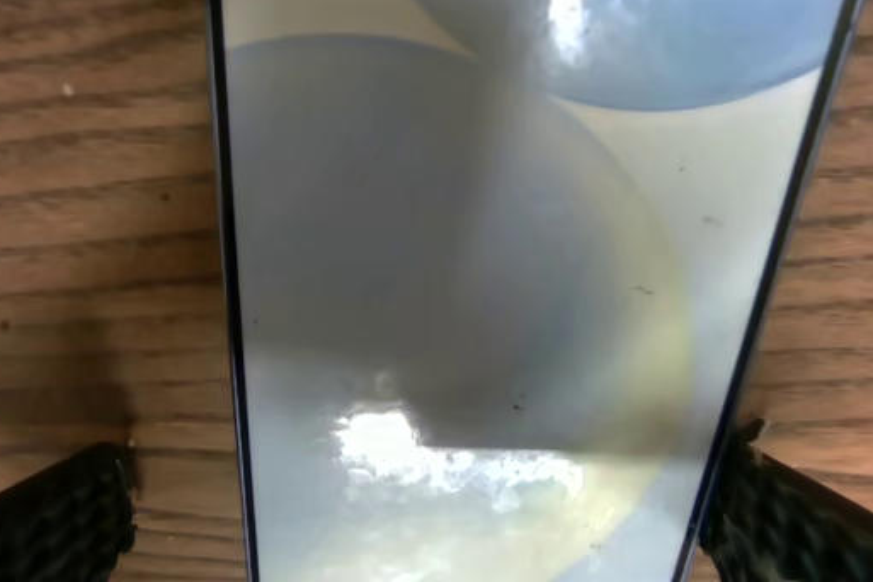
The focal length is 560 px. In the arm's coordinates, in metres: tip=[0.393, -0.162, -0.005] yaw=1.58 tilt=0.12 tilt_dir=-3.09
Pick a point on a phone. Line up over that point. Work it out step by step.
Phone: pixel (431, 497)
Where the gripper would land: (392, 472)
Error right in the image ≈ 0.007 m
Error up in the image ≈ -0.004 m
Image right, in the arm's axes = (cos(yaw), sin(yaw)) = (cos(1.58), sin(1.58)) = (-0.009, 1.000)
Image up, in the arm's axes = (-sin(yaw), cos(yaw)) = (-1.000, -0.009)
Move = error right × image right + error up × image up = 0.007 × (-0.009, 1.000) + (-0.004) × (-1.000, -0.009) = (0.004, 0.007) m
Target = tip + move = (0.393, -0.162) + (0.004, 0.007) = (0.397, -0.155) m
Length of the move = √(0.004² + 0.007²) = 0.008 m
Lined up before the move (within 0.02 m)? 0.008 < 0.02, so yes
